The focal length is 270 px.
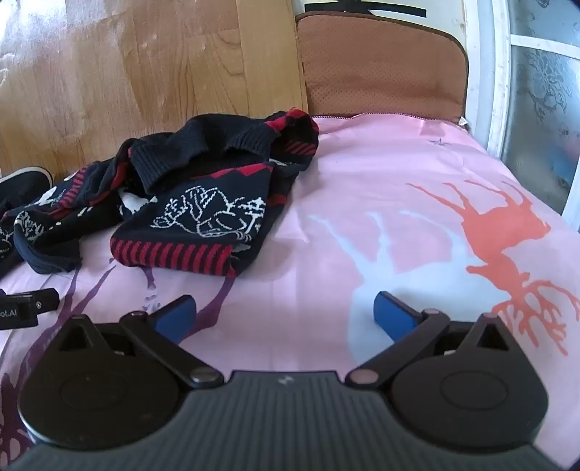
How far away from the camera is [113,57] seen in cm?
30.1

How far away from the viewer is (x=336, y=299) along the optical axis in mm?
156

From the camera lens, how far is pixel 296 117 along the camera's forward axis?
0.283 metres

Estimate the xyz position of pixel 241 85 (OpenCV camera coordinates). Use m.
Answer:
(-0.085, -0.264, 0.365)

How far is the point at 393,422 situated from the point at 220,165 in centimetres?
25.8

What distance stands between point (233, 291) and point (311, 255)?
2.31 inches

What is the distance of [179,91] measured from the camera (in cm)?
36.2

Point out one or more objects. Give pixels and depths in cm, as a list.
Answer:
- brown cushion (381, 65): 35.4 cm

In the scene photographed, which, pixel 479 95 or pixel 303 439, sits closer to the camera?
pixel 303 439

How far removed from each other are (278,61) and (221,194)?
0.286 meters

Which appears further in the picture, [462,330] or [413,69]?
[413,69]

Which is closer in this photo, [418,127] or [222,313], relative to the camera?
[222,313]

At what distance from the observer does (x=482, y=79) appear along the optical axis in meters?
0.344

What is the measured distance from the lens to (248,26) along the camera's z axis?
31.2 cm

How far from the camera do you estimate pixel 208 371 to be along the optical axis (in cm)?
5.9

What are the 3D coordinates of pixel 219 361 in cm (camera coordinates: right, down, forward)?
(-3.9, 5.7, 12.7)

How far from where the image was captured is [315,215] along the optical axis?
217 mm

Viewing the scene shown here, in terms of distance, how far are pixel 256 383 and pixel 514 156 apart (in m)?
0.578
